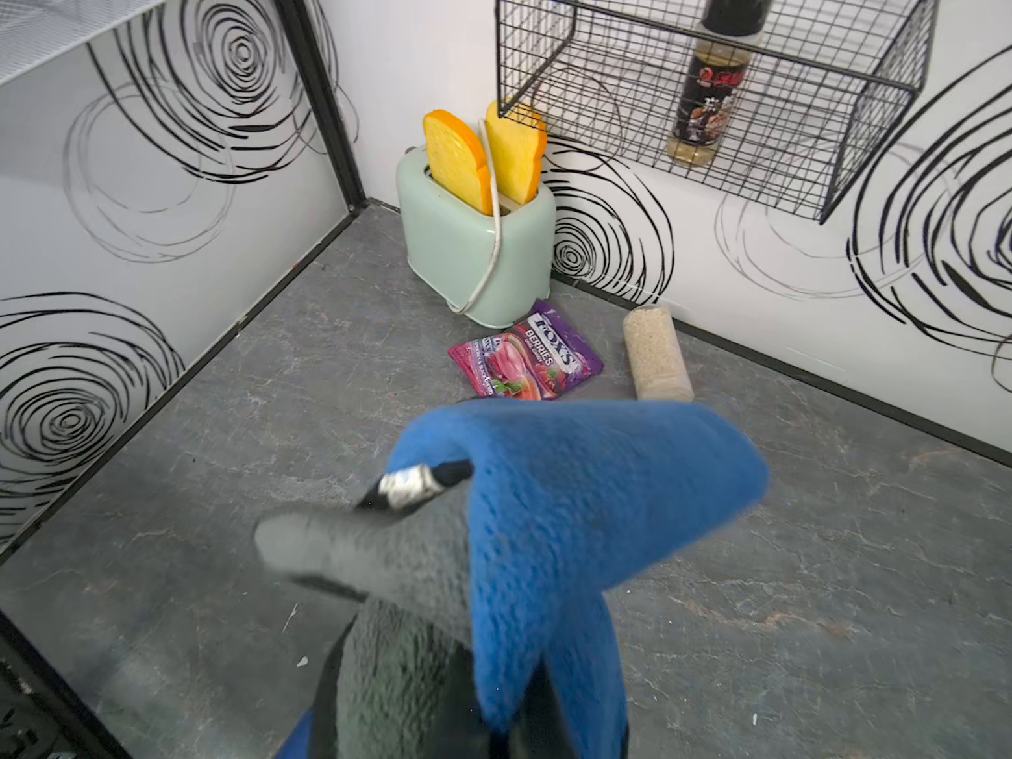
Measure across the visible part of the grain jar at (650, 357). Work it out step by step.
Real size ≈ 6.3 cm
Edge pixels: (630, 364), (680, 349)
Apparent size = sqrt((680 - 630)^2 + (364 - 349)^2) = 52 px
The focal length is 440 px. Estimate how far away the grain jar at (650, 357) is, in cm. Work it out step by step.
Distance from the camera = focal length * real size / apparent size = 440 * 6.3 / 52 = 53.3 cm
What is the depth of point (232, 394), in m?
0.600
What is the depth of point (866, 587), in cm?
45.7
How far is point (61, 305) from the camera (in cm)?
51.3
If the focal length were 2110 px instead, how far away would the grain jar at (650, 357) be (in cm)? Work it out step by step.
Distance from the camera = focal length * real size / apparent size = 2110 * 6.3 / 52 = 255.6 cm
